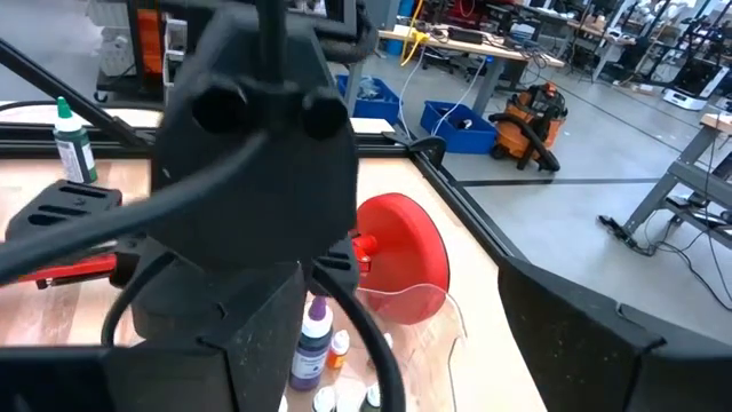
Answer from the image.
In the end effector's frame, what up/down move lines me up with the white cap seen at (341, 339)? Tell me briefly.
It's 19.3 cm down in the gripper's frame.
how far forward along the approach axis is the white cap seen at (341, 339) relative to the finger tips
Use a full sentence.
In the pointing direction, the distance still to close between the jaws and the white cap seen at (341, 339) is 19.8 cm.
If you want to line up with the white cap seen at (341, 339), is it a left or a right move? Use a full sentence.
With respect to the fingers, the white cap seen at (341, 339) is located on the left.
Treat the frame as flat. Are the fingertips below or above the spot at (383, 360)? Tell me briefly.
In the frame, the fingertips are above the spot at (383, 360).
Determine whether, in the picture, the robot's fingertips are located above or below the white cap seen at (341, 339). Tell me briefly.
The robot's fingertips appear above the white cap seen at (341, 339) in the picture.
